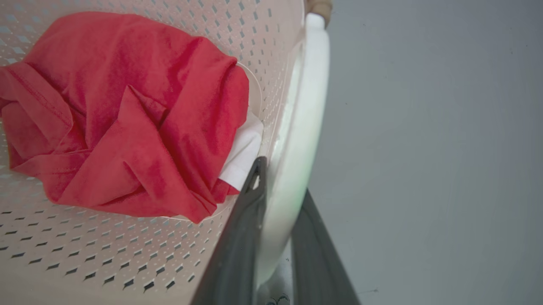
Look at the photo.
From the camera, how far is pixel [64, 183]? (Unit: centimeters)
roughly 19cm
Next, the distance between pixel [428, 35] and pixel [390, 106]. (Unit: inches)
roughly 7in
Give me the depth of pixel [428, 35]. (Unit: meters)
roughly 0.46m
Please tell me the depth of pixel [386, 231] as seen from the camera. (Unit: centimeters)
roughly 42cm
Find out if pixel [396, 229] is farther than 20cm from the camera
yep
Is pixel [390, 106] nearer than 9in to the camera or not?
nope
